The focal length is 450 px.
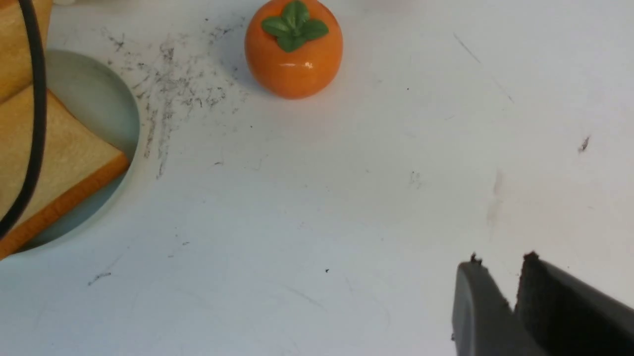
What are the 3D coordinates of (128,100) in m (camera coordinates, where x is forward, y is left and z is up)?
(0.385, 0.169, 0.074)

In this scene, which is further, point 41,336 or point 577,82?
point 577,82

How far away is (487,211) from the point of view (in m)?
0.36

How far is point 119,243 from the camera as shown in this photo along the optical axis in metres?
0.34

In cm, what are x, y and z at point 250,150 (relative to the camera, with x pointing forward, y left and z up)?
(38.3, 6.5, 3.1)

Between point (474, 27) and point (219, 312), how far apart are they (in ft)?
1.19

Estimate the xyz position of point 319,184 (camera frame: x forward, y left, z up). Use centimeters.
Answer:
(37.0, 0.6, 0.2)

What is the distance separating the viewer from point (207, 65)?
42.4cm

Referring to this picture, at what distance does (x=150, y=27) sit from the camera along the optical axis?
443 millimetres

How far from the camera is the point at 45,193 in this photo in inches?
12.58

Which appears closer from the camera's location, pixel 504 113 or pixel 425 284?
pixel 425 284

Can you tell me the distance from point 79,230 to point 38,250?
29mm

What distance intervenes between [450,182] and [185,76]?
0.842 ft

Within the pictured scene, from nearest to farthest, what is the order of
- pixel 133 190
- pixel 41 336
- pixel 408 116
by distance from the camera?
pixel 41 336 → pixel 133 190 → pixel 408 116

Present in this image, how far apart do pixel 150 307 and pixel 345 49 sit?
288 millimetres

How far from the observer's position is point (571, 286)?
9.5 centimetres

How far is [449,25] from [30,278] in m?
0.43

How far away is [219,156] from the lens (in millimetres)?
380

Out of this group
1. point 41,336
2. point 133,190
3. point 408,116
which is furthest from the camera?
point 408,116

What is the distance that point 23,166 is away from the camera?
0.33 meters

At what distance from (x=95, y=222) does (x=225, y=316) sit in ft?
0.41

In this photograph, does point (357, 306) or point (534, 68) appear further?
point (534, 68)

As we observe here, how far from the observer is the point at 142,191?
1.191ft
